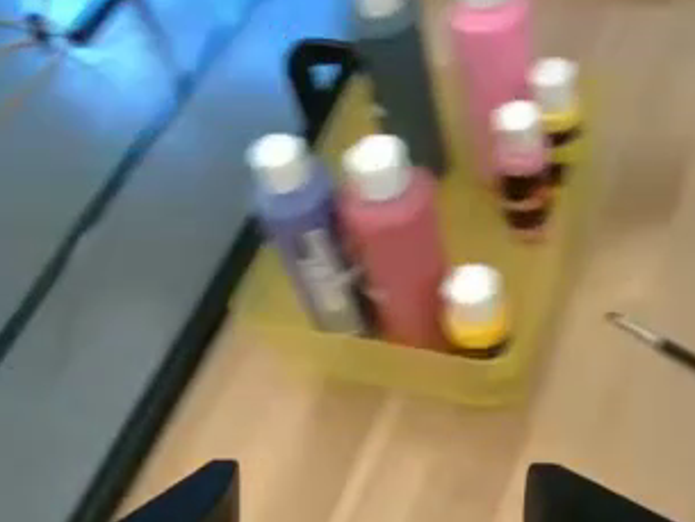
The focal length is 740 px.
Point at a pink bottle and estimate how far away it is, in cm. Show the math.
Position in the image: (388, 197)
Endpoints: (354, 249), (438, 237)
Size in the image = √((438 − 354)² + (249 − 237)²) = 85 px
Physical size ≈ 4.6 cm
Distance from the camera = focal length × physical size / size in the image = 740 × 4.6 / 85 = 40.0 cm
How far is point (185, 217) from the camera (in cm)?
200.9
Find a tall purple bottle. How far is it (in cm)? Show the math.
Position in the image: (292, 190)
Endpoints: (277, 245), (339, 228)
Size in the image = √((339 − 277)² + (245 − 228)²) = 64 px
Physical size ≈ 3.6 cm
Distance from the camera = focal length × physical size / size in the image = 740 × 3.6 / 64 = 41.6 cm
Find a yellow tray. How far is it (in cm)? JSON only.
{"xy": [479, 381], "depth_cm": 42.6}
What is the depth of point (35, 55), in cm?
279.2
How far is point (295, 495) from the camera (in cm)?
46.6
